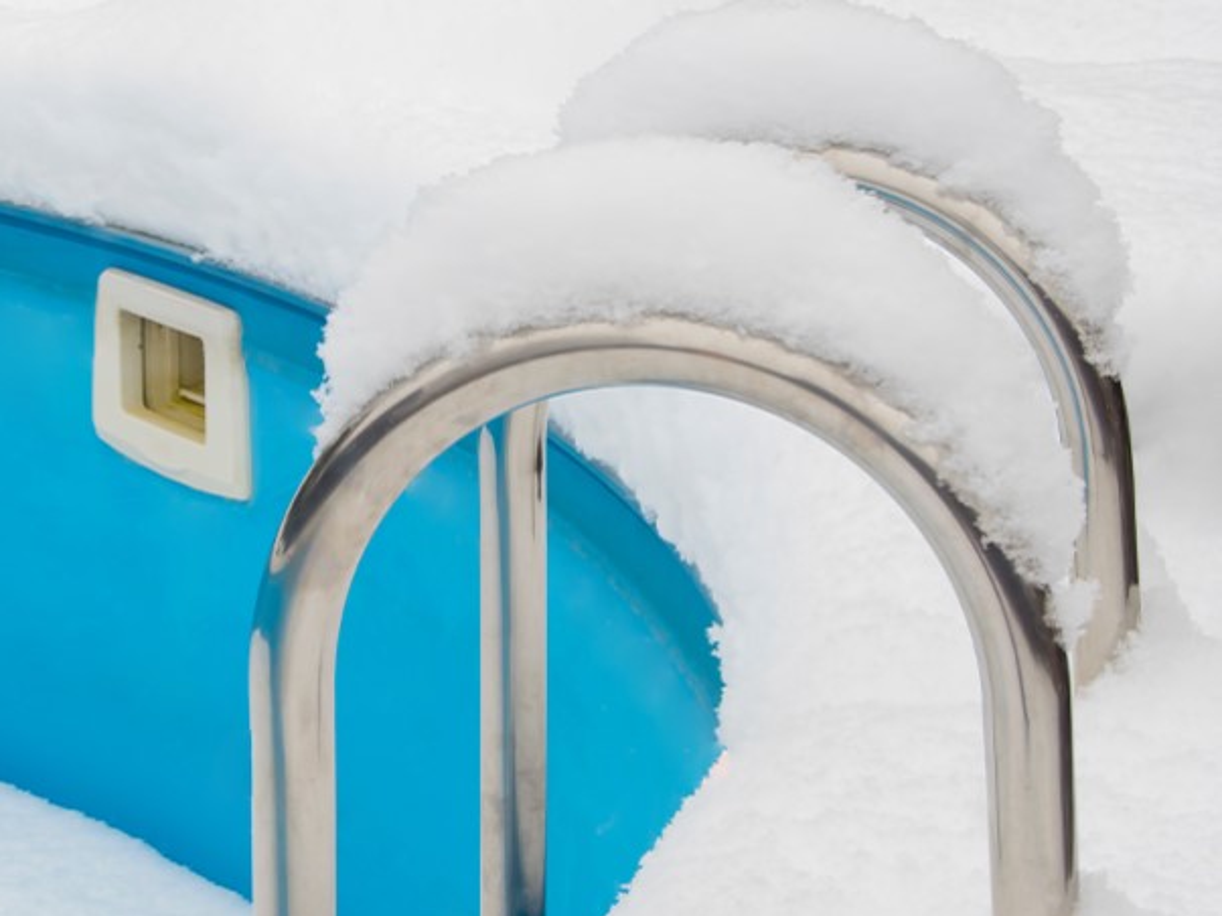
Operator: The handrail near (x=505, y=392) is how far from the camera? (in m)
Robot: 1.740 meters
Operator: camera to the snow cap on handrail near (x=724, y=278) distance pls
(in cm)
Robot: 169.4 centimeters
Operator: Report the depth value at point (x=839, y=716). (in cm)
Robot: 237.0 centimeters
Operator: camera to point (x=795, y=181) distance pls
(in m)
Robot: 1.759 meters
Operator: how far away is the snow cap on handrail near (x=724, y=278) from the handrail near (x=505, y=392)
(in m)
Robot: 0.132 meters
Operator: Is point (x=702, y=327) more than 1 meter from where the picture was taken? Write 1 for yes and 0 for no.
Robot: 1
